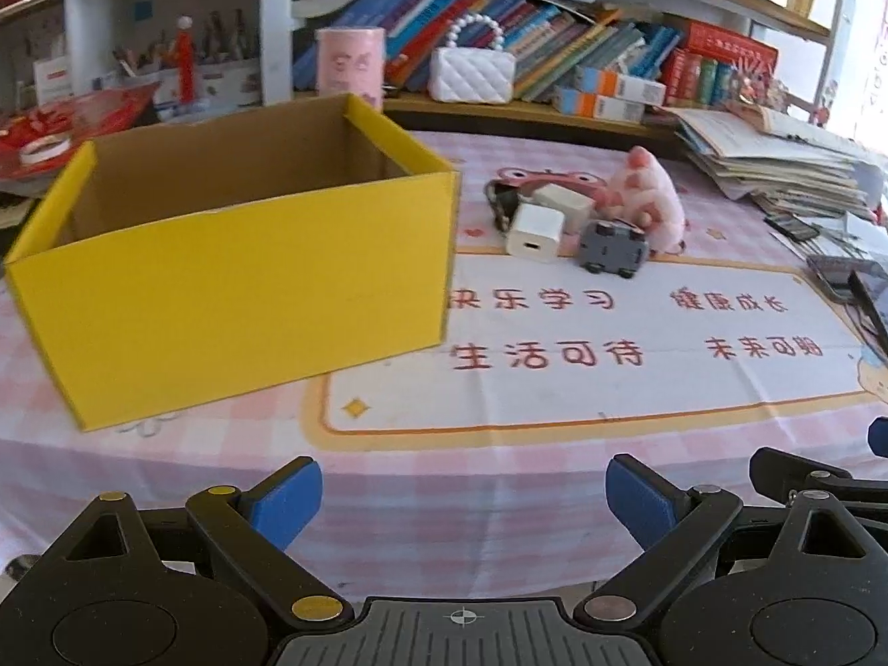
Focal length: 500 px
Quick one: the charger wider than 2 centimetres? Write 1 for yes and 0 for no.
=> 1
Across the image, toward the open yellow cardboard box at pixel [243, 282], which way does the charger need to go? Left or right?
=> left
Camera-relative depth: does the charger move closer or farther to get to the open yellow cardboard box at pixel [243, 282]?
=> closer
